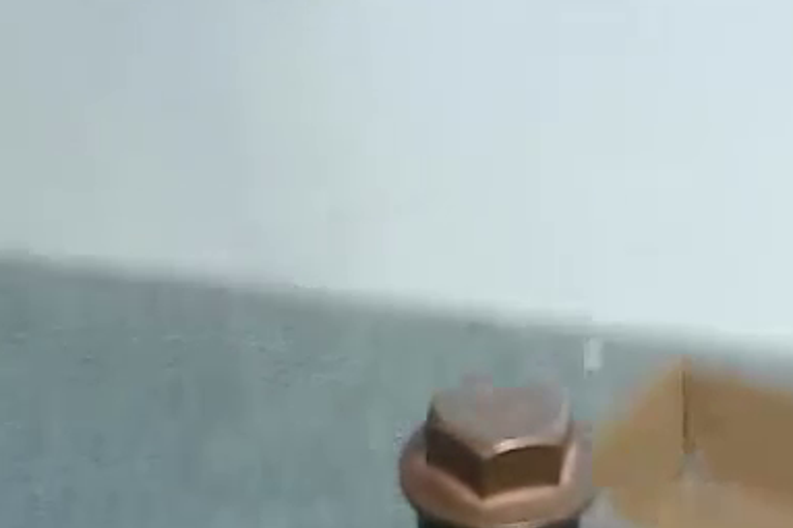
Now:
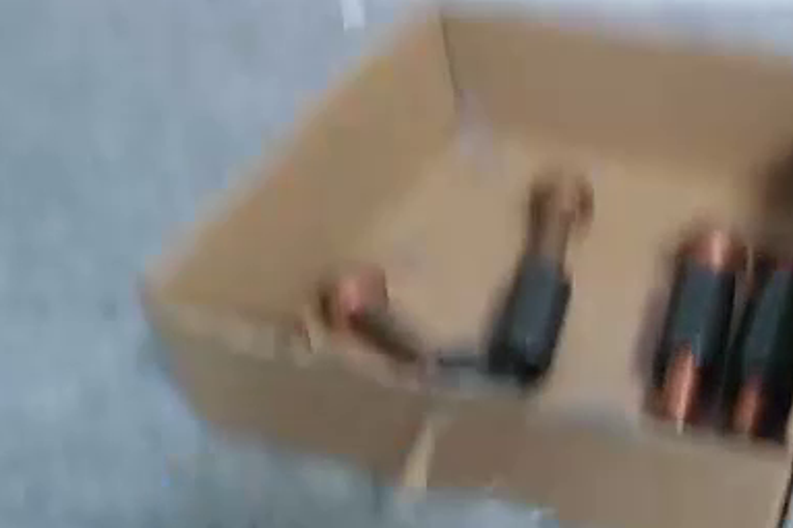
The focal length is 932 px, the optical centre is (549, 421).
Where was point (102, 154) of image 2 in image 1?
[382, 455]
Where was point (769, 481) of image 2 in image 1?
out of view
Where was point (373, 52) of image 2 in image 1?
[630, 405]
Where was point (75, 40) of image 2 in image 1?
[370, 359]
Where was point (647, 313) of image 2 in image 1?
out of view
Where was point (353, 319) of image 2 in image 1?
out of view
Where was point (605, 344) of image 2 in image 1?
out of view
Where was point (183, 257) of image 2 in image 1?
out of view
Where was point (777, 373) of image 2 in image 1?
out of view
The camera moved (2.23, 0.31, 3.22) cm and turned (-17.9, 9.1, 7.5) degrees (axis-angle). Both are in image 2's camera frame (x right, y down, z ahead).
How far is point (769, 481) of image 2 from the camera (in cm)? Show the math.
Match in image 1: out of view, so can't triangulate
Depth by eye ≈ 18.4 cm
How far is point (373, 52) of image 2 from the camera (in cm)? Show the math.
Match in image 1: (630, 405)
Lens distortion: small
Without the rotation = (630, 405) rotated by (17.9, -9.1, -7.5) degrees = (458, 101)
Shift in x = 458 - 373 = 85 px
Pixels from centre = 458 - 549 = -91 px
Depth = (focal length * move right - pixels from centre * move ahead) / shift = (932 * 2.23 - (-91) * 3.22) / 85 = (2078.36 - (-293.02)) / 85 = 2371.38 / 85 = 27.9 cm
